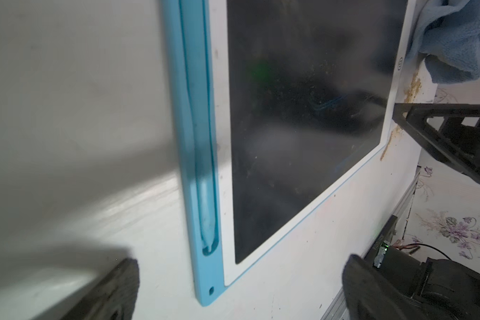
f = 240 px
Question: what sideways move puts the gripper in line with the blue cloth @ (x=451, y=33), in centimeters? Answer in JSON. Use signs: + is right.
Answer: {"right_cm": 24.5}

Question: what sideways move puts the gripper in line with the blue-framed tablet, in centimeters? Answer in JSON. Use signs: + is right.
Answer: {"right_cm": 2.4}

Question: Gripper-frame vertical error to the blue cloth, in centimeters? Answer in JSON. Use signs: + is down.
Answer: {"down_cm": -6.0}

